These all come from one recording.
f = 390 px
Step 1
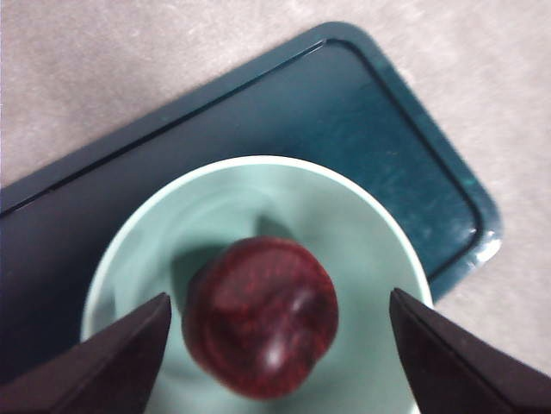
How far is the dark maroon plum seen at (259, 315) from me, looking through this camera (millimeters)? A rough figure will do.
135 mm
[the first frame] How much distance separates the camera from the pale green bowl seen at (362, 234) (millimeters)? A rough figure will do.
165 mm
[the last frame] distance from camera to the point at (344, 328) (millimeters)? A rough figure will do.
184 mm
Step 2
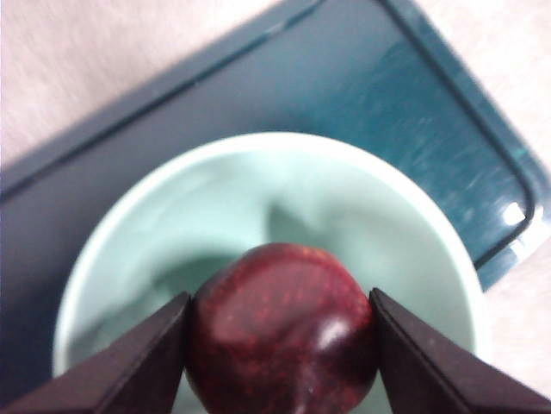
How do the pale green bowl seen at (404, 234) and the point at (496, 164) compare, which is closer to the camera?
The pale green bowl seen at (404, 234)
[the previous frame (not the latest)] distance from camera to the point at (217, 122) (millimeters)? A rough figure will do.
211 mm
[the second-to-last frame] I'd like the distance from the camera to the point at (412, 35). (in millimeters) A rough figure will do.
252 mm
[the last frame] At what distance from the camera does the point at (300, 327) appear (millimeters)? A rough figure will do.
99 mm
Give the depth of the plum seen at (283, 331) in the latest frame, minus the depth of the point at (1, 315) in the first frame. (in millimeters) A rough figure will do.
-74 mm
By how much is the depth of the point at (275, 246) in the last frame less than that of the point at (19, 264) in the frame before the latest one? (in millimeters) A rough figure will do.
60 mm
